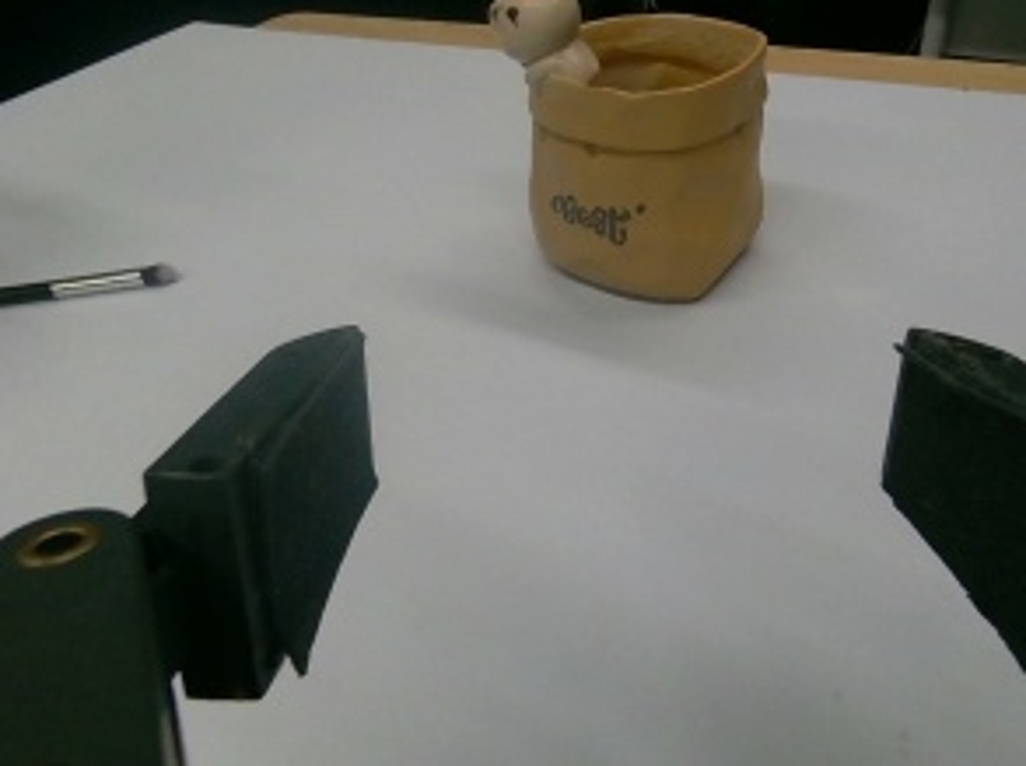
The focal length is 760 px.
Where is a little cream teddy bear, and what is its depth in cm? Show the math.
Location: (534, 12)
Endpoints: (498, 36), (579, 17)
Apparent span = √((579 − 498)² + (36 − 17)²) = 83 px
Real span ≈ 2.6 cm
Distance = focal length × real span / apparent span = 760 × 2.6 / 83 = 23.8 cm
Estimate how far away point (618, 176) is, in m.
0.238
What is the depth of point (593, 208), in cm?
25.0
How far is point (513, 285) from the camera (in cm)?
28.9
